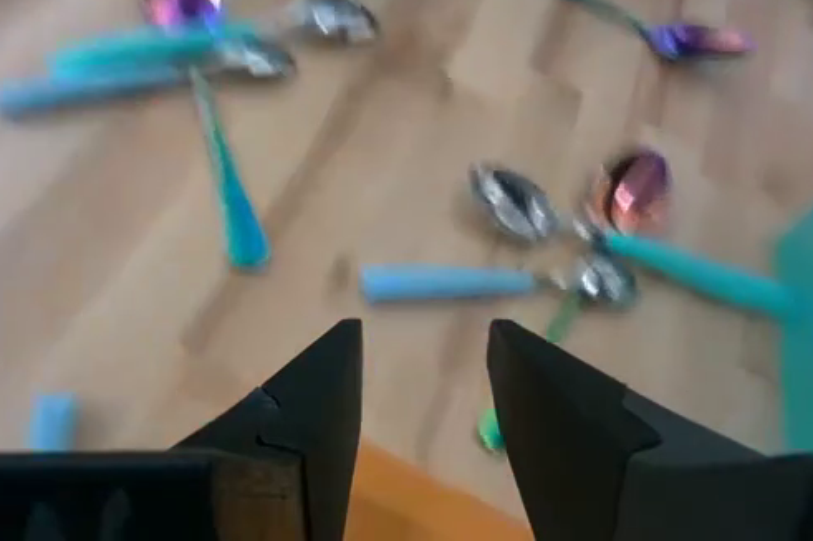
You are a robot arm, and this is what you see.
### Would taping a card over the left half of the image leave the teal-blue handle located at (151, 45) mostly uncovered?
No

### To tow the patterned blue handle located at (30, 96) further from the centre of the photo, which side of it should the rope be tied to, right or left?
Left

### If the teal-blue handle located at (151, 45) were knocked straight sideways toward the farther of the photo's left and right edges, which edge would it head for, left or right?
Right

